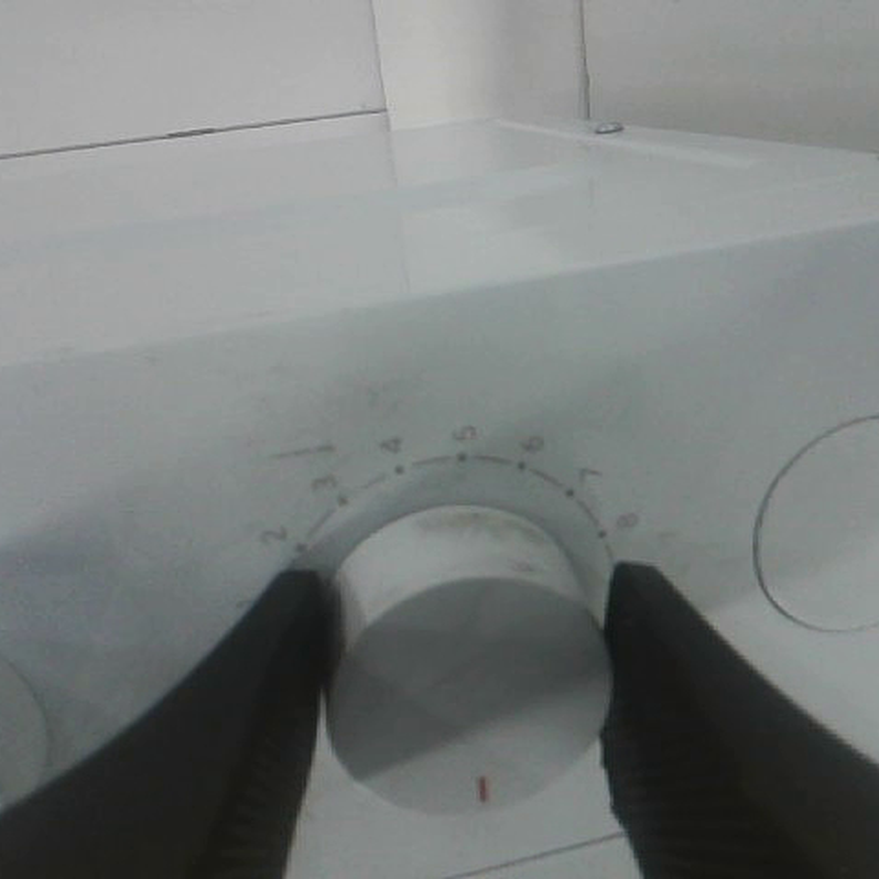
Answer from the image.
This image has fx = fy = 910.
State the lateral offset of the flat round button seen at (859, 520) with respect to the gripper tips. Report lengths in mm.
right: 60

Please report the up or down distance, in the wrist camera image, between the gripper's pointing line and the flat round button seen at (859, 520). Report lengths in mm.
up: 8

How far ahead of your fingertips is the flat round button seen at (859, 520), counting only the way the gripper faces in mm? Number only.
18

